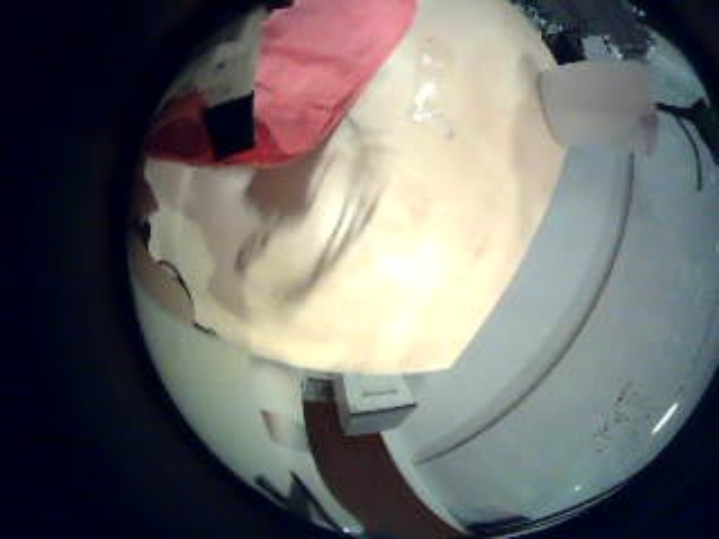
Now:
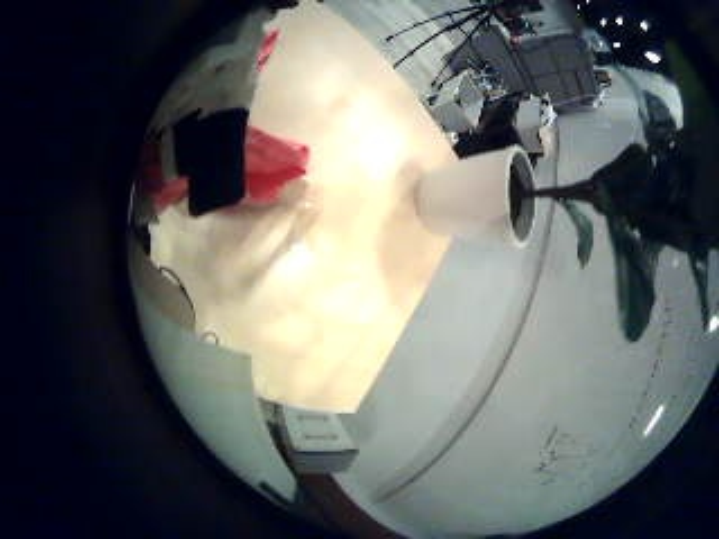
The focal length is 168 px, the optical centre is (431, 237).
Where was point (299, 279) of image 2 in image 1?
[421, 163]
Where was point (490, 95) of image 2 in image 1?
[547, 29]
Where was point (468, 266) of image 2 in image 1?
[550, 203]
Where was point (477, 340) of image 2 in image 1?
[562, 284]
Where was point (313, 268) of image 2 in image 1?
[442, 147]
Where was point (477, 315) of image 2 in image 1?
[562, 257]
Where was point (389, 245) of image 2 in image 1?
[522, 139]
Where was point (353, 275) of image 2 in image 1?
[489, 168]
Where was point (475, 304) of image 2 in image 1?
[560, 245]
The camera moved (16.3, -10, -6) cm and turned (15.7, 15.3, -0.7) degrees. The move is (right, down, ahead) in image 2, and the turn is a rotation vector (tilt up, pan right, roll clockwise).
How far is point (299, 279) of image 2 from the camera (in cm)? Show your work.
Same point in image 1: (421, 163)
Lens distortion: too large to triangulate
Depth: about 22.9 cm
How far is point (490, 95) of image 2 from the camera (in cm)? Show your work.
Same point in image 1: (547, 29)
Lens distortion: too large to triangulate
Depth: about 117.4 cm
